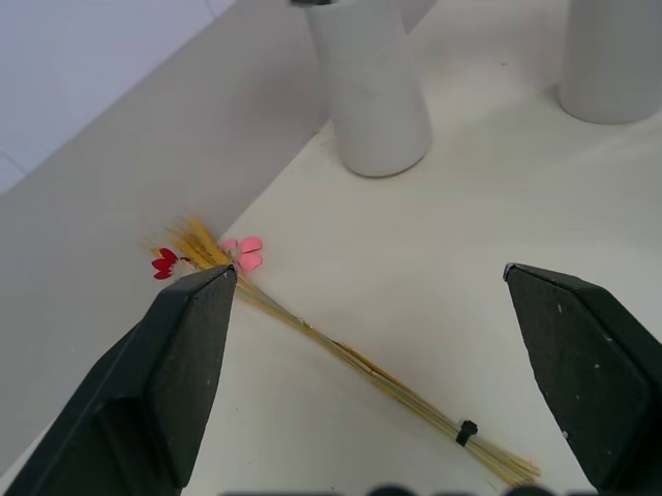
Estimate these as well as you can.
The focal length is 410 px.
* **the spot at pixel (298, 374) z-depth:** 28.2 centimetres
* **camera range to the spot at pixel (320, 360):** 28.2 centimetres
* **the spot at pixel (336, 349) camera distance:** 28.0 centimetres
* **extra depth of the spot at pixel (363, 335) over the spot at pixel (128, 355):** 21.8 centimetres
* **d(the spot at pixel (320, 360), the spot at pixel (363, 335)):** 3.5 centimetres
